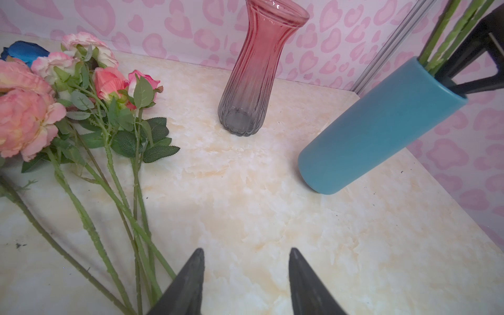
The vertical component of the blue vase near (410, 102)'s offset from the gripper axis, in the wrist image, is 5.1 cm up.
The vertical component of the pink rose near (83, 38)'s offset from the gripper axis, in the wrist image, is 12.3 cm up.
The gripper's remaining advance to be level with the blue vase is 14.1 cm.
Relative to the end effector, the pink rose near (83, 38) falls on the left.
The camera is separated from the pink rose near (83, 38) by 30.5 cm.
The left/right gap between the gripper fingers and the blue vase measures 19.0 cm right.
